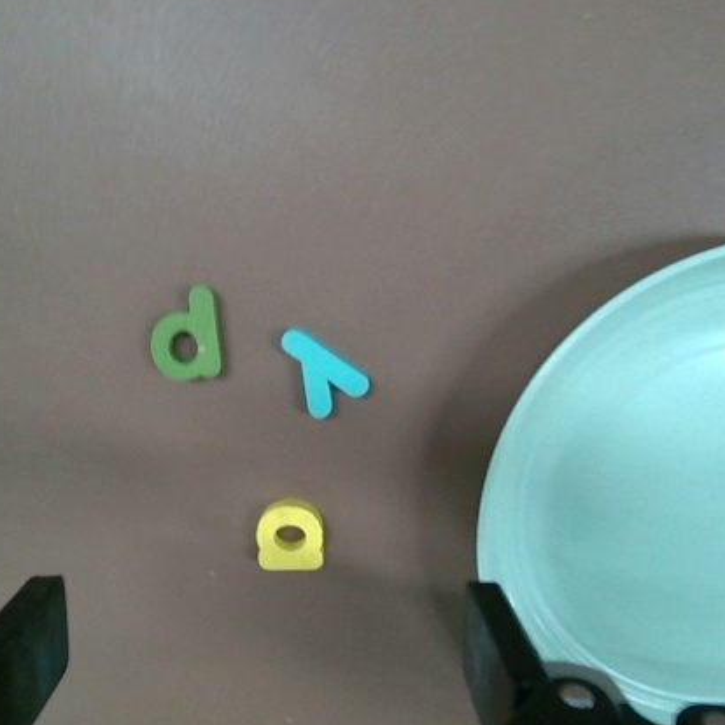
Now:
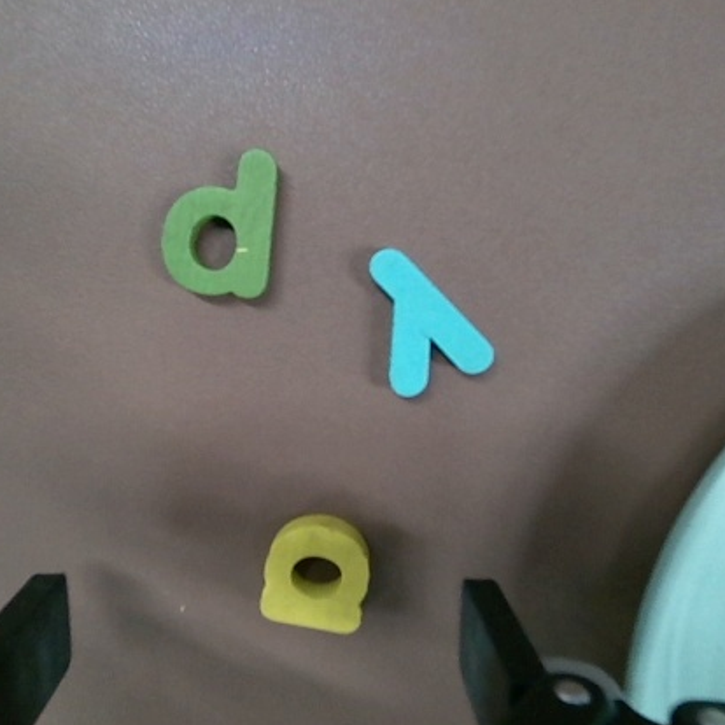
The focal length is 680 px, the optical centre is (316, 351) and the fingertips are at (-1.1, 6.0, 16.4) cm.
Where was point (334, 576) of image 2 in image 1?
[301, 535]
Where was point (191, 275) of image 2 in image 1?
[174, 370]
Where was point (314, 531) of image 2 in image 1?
[282, 510]
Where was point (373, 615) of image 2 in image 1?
[332, 553]
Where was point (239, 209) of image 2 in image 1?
[194, 324]
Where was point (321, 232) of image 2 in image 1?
[248, 325]
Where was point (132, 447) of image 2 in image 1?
[157, 477]
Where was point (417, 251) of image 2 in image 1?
[310, 326]
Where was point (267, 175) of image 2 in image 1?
[208, 301]
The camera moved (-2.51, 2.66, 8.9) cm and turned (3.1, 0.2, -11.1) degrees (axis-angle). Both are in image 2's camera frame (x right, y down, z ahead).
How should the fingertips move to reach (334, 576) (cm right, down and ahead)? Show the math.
Match in image 1: (301, 535)
Lens distortion: small
Corrected for the turn = (301, 535) rotated by (-3.1, -0.2, 11.1) degrees = (259, 568)
Parallax in x = 259 - 334 = -75 px
Pixels from centre = 259 - 316 = -57 px
Depth = (focal length * move right - pixels from centre * move ahead) / parallax = (680 * (-2.51) - (-57) * 8.9) / (-75) = (-1706.8 - (-507.3)) / (-75) = -1199.5 / (-75) = 16.0 cm
Right of the camera = (x - centre x) * depth / focal length = (334 - 316) * 16.0 / 680 = 0.4 cm
Down from the camera = (y - centre y) * depth / focal length = (576 - 351) * 16.0 / 680 = 5.3 cm
From the fingertips = (right, down, depth) - fingertips = (0.4, 5.3, 16.0) - (-1.1, 6.0, 16.4) = (1.5, -0.7, -0.4) cm
Between the fingers? yes
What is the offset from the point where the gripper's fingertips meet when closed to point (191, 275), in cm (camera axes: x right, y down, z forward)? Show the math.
Match in image 1: (174, 370)
Lens distortion: small
Corrected for the turn = (174, 370) rotated by (-3.1, -0.2, 11.1) degrees = (167, 379)
Parallax in y = 379 - 275 = 104 px
Pixels from centre = 379 - 351 = 28 px
Depth = (focal length * move down - pixels from centre * move ahead) / parallax = (680 * 2.66 - 28 * 8.9) / 104 = (1808.8 - 249.2) / 104 = 1559.6 / 104 = 15.0 cm
Right of the camera = (x - centre x) * depth / focal length = (191 - 316) * 15.0 / 680 = -2.8 cm
Down from the camera = (y - centre y) * depth / focal length = (275 - 351) * 15.0 / 680 = -1.7 cm
From the fingertips = (right, down, depth) - fingertips = (-2.8, -1.7, 15.0) - (-1.1, 6.0, 16.4) = (-1.7, -7.7, -1.4) cm
Between the fingers? no
